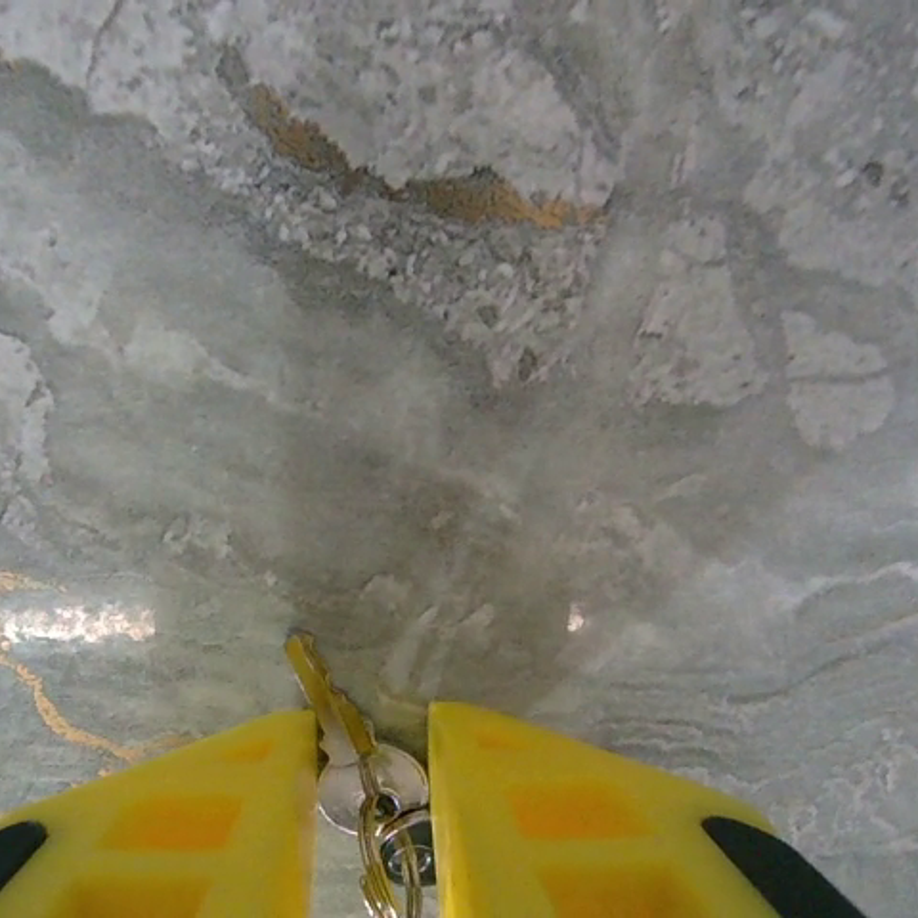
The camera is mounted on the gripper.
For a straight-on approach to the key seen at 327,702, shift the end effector 0.006 m to the left and 0.007 m up.
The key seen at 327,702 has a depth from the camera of 0.090 m.
